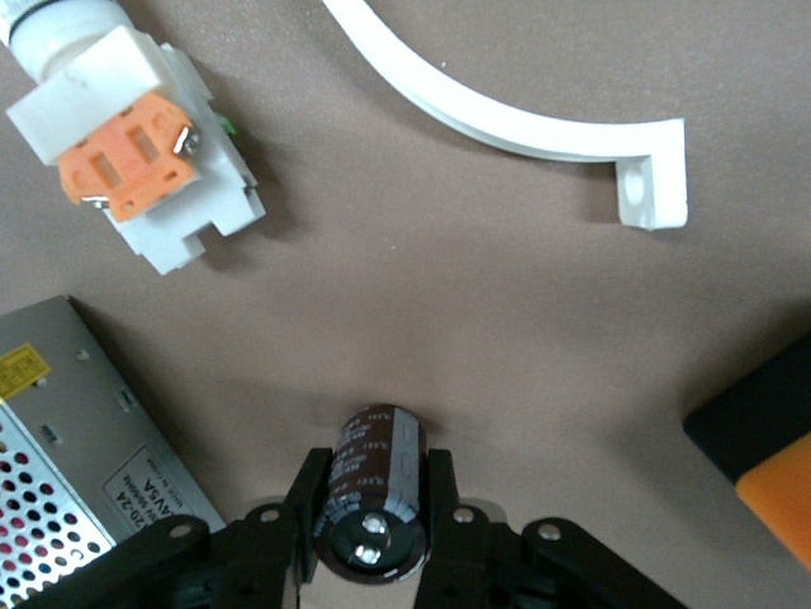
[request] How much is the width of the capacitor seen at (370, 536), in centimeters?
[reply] The capacitor seen at (370, 536) is approximately 2.4 centimetres in width.
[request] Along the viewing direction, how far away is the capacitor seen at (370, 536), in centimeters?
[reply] The camera is separated from the capacitor seen at (370, 536) by 12.5 centimetres.
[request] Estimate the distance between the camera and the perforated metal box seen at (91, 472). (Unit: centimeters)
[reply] From the viewpoint of this photo, the perforated metal box seen at (91, 472) is 13.7 centimetres away.
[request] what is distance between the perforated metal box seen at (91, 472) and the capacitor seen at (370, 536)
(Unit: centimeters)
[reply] A string stretched from the perforated metal box seen at (91, 472) to the capacitor seen at (370, 536) would measure 8.1 centimetres.
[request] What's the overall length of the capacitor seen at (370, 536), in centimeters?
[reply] In real life, the capacitor seen at (370, 536) is about 5.1 centimetres long.
